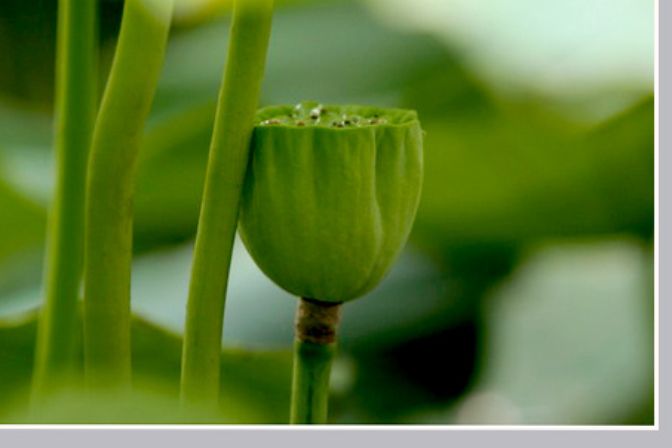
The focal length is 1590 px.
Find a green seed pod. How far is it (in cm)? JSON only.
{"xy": [331, 196], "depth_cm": 79.3}
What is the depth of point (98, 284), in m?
0.756
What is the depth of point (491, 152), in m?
1.132
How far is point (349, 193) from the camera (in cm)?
79.2
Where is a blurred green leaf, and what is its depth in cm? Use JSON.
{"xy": [5, 359], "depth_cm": 92.9}
